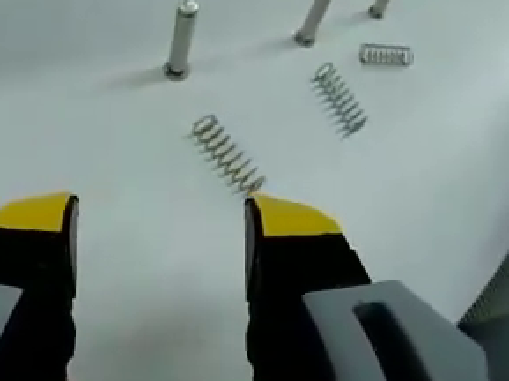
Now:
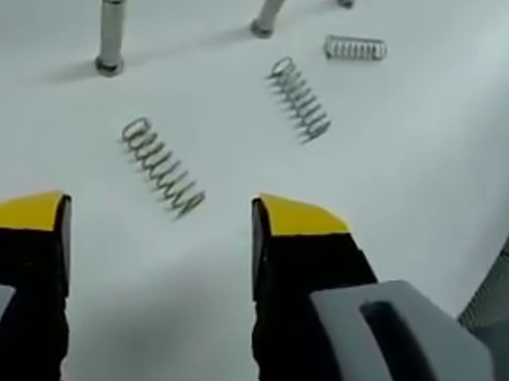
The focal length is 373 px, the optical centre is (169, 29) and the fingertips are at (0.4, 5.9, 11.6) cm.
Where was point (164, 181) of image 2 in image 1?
[232, 167]
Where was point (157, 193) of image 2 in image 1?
[225, 178]
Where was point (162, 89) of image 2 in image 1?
[222, 91]
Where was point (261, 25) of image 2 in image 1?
[304, 35]
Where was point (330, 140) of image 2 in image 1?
[365, 134]
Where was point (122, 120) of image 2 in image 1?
[191, 118]
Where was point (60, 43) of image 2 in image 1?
[120, 55]
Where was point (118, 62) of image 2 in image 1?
[185, 68]
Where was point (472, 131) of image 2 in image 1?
[491, 129]
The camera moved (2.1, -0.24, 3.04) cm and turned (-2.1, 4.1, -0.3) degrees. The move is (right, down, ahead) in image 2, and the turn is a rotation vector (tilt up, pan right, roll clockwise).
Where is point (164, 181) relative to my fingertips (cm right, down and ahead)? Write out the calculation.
In image 1: (232, 167)
Lens distortion: too large to triangulate
Depth ≈ 17.5 cm
Right of the camera ≈ -0.2 cm
Down from the camera ≈ 7.6 cm
Offset = (right, down, depth) − fingertips = (-0.2, 7.6, 17.5) − (0.4, 5.9, 11.6) = (-0.6, 1.7, 5.9) cm
Between the fingers? no
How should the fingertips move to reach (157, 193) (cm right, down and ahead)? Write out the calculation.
In image 1: (225, 178)
Lens distortion: too large to triangulate
Depth ≈ 17.0 cm
Right of the camera ≈ -0.6 cm
Down from the camera ≈ 8.0 cm
Offset = (right, down, depth) − fingertips = (-0.6, 8.0, 17.0) − (0.4, 5.9, 11.6) = (-1.0, 2.1, 5.4) cm
Between the fingers? no
